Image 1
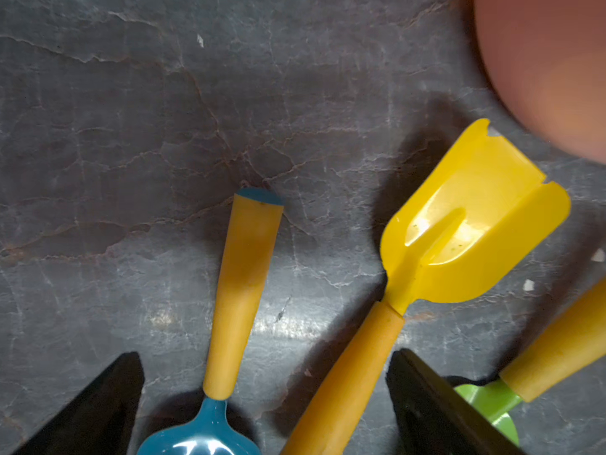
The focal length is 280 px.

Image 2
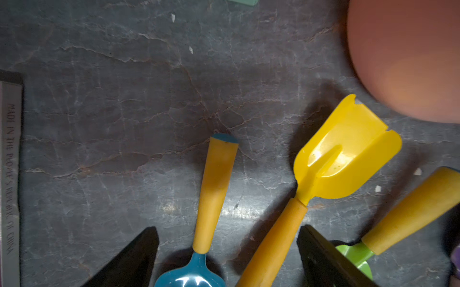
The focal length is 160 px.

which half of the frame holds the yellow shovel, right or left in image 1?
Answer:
right
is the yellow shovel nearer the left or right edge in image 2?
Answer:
right
